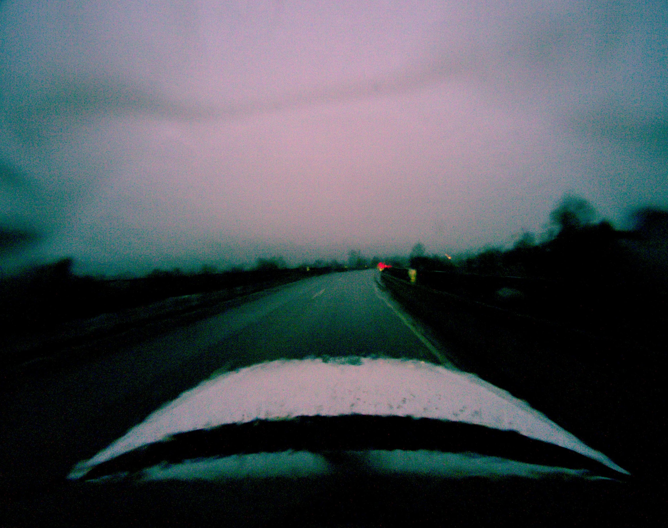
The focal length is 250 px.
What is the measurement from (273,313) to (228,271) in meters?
8.50

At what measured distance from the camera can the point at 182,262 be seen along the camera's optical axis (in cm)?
960

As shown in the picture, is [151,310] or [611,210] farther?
[611,210]

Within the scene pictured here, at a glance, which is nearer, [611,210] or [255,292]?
[255,292]

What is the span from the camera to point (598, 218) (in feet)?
67.9

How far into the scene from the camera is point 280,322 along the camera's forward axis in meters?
6.58

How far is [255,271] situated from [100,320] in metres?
12.4

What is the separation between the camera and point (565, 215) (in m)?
21.2

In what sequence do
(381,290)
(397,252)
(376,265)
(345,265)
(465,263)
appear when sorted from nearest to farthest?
(397,252), (381,290), (376,265), (465,263), (345,265)

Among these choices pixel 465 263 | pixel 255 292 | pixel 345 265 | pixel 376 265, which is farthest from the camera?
pixel 345 265

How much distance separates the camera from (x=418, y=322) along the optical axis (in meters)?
10.4

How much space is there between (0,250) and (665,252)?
11505 millimetres

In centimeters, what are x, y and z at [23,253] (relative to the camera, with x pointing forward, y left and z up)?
(2197, 2773, 83)

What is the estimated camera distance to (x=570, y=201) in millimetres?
20546

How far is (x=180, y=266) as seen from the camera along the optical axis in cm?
954

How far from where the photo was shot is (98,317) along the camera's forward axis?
23.4 ft

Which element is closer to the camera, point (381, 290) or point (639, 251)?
point (639, 251)

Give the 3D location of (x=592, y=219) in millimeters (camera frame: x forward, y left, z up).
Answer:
(20072, -20418, 3383)

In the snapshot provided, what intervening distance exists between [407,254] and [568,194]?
19.7 meters

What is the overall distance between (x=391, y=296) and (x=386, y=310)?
350cm

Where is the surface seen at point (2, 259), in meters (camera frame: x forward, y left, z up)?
(5.42, 7.28, 0.07)

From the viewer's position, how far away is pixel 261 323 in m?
6.51

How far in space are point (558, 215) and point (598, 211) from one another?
95.5 inches
